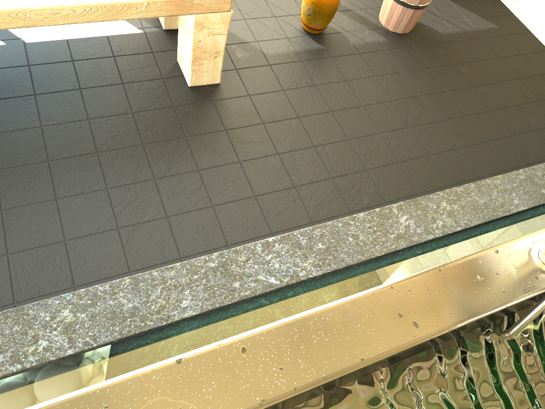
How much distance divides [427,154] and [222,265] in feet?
3.34

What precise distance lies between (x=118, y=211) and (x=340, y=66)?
1.19 meters

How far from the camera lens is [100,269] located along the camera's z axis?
139 cm

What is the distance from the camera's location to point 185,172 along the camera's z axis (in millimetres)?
1638

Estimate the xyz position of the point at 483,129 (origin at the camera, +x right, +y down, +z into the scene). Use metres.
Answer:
(0.93, -0.30, 2.08)

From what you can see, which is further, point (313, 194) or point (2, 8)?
point (313, 194)

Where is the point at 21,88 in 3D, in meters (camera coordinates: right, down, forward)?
(-0.90, -0.39, 1.70)

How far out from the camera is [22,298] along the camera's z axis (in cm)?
130

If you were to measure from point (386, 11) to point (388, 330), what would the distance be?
6.67 ft

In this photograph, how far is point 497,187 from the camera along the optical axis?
1.78 m

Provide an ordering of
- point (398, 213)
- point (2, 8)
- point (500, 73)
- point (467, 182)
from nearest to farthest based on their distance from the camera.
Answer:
1. point (2, 8)
2. point (398, 213)
3. point (467, 182)
4. point (500, 73)

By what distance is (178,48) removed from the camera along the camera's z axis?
1.88 meters

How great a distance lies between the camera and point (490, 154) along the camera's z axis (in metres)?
2.00

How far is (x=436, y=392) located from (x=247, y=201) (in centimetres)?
100

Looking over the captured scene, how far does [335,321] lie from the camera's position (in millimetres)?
635

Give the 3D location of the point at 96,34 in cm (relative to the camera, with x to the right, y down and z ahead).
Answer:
(-72, -66, 193)

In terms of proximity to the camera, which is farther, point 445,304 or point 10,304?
point 10,304

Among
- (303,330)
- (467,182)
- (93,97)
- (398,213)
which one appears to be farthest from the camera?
(467,182)

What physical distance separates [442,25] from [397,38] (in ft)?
1.06

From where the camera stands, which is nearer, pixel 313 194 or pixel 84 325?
pixel 84 325

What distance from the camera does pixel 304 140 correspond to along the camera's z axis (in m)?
1.83

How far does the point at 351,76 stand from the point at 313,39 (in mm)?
270

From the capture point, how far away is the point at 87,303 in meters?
1.25
